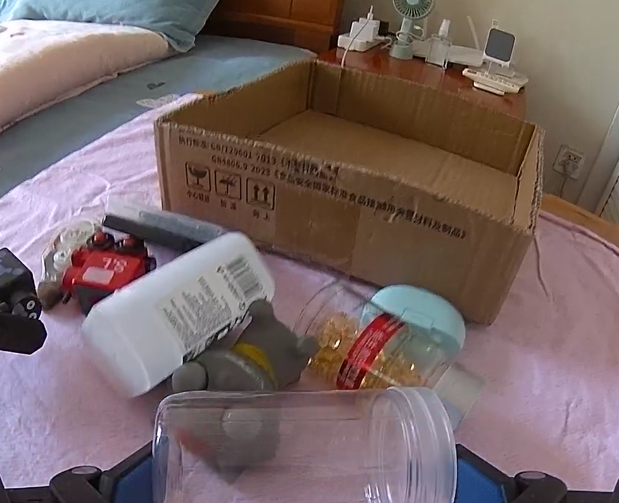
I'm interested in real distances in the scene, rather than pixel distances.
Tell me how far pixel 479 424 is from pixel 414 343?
0.066m

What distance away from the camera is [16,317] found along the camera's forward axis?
0.185 meters

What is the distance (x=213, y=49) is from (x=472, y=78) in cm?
60.6

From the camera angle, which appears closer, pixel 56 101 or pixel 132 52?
pixel 56 101

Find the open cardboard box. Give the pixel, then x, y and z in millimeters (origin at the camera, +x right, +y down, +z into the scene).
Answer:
(345,208), at (21, -26, 279)

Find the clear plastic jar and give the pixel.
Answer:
[304,461]

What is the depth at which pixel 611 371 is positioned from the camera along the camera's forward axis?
10.44 inches

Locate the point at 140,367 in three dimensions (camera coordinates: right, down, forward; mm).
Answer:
(-70, 46, 180)

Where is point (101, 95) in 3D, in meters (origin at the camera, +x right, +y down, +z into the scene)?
(-0.380, -0.305, 0.790)

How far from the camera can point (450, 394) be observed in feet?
0.635

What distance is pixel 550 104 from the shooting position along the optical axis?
116.7 cm

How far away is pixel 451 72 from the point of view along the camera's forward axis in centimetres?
107.0

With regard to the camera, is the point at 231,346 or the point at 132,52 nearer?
the point at 231,346

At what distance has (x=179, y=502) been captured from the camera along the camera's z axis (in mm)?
105

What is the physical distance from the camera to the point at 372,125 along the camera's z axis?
49.6cm

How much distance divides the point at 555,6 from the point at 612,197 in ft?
1.798

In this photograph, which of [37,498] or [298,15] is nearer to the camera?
[37,498]

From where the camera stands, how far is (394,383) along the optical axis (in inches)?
7.95

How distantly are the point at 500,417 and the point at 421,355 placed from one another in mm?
71
